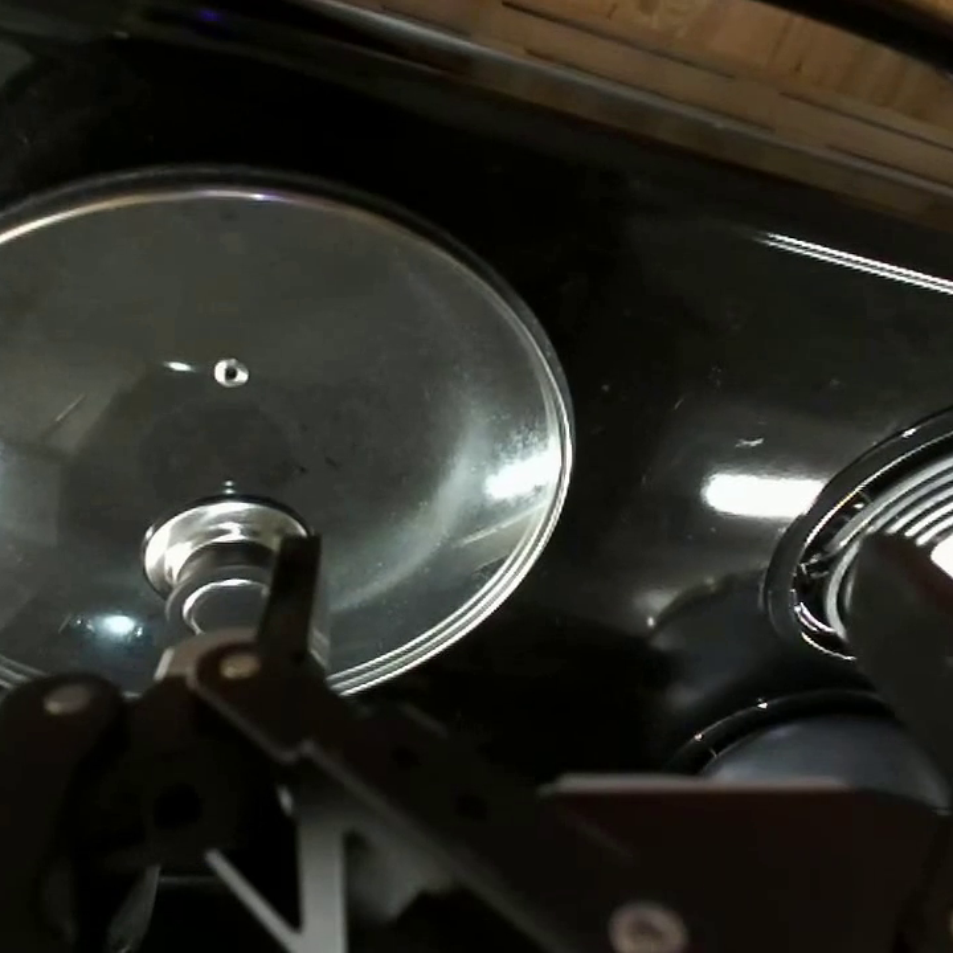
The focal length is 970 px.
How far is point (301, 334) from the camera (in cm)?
32.1
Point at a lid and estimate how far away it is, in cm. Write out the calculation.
Pixel: (204, 365)
Endpoints: (200, 170), (203, 629)
Size in the image = sqrt((203 - 200)**2 + (629 - 170)**2) = 459 px
Physical size ~ 15.0 cm
Distance from the camera = focal length * physical size / size in the image = 970 * 15.0 / 459 = 31.7 cm
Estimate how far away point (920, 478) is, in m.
0.521
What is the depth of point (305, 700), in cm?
10.8
